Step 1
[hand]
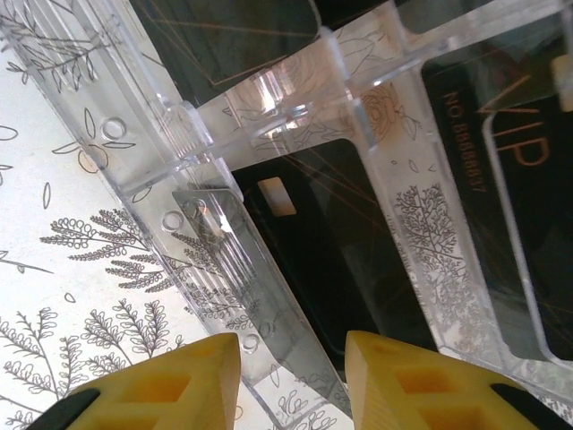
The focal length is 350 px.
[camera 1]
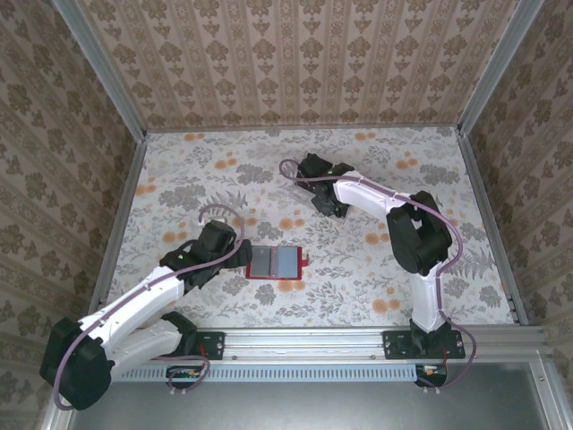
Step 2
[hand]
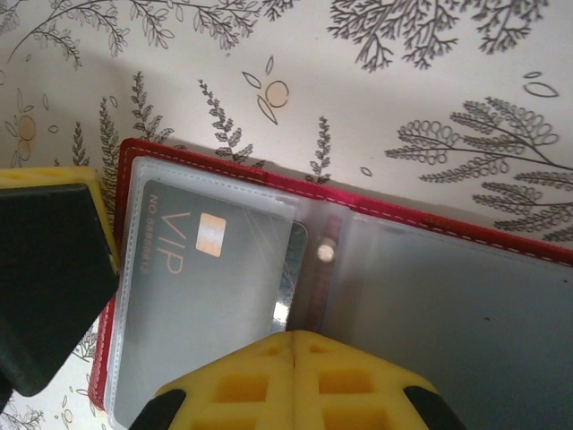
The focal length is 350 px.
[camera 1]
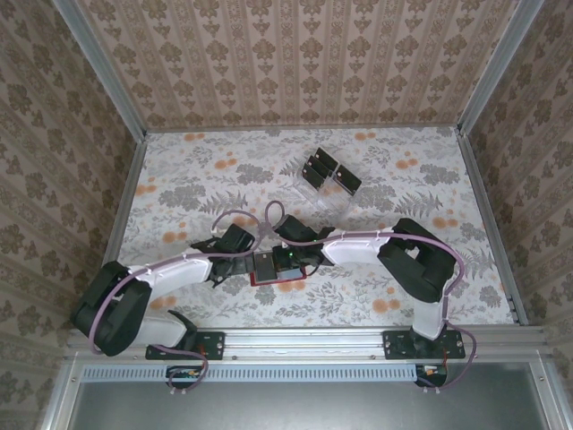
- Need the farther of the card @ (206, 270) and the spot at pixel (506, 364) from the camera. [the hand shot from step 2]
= card @ (206, 270)
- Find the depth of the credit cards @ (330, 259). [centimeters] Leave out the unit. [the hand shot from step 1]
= 9.1
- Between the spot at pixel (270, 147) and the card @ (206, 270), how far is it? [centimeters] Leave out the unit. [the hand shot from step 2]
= 4.2
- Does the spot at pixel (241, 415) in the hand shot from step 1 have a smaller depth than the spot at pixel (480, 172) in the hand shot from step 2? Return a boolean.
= false
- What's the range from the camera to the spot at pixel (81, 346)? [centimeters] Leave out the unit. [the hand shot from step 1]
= 12.4
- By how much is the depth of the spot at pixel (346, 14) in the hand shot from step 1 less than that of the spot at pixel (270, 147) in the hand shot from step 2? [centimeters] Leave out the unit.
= 3.2
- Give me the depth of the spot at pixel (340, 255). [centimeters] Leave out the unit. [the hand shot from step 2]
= 9.1
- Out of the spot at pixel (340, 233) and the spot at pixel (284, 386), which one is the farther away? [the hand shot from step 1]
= spot at pixel (284, 386)
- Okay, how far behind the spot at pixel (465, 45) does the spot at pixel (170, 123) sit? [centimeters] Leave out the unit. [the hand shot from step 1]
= 5.3
